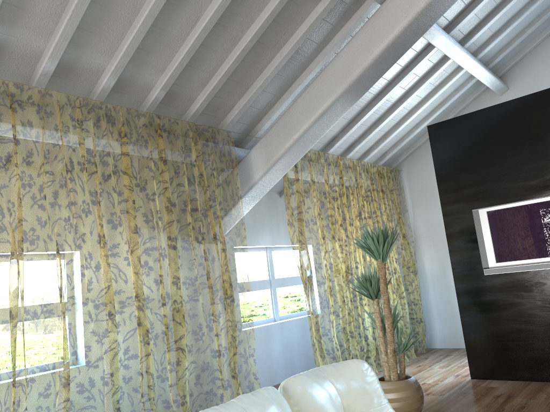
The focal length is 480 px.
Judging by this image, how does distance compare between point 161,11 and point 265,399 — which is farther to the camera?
point 161,11

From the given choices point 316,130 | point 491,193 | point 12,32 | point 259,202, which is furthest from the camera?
point 259,202

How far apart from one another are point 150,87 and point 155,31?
1.68ft

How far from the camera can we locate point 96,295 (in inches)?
317

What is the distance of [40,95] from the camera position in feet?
26.9

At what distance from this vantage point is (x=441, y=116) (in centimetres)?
650

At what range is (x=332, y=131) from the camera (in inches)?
217

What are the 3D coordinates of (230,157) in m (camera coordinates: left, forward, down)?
(0.89, 9.40, -0.95)

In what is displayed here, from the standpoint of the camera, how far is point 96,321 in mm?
7939

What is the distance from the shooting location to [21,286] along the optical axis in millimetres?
13591

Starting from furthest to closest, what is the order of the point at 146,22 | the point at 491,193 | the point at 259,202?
1. the point at 259,202
2. the point at 491,193
3. the point at 146,22

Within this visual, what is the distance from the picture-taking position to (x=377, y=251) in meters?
3.92

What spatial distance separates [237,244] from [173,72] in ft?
21.0

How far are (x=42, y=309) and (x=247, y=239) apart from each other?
3817mm

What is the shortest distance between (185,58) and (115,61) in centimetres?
51

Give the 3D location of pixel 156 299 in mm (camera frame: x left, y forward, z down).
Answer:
(2126, 8510, 1675)

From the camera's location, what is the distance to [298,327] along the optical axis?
597cm

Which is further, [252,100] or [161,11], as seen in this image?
[252,100]

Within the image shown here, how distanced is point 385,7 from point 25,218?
22.4 feet

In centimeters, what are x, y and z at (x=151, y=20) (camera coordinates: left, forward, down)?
(81, 313, -122)

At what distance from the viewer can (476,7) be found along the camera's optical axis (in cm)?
468

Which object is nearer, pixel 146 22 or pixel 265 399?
pixel 265 399

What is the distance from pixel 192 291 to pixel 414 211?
4.41 m
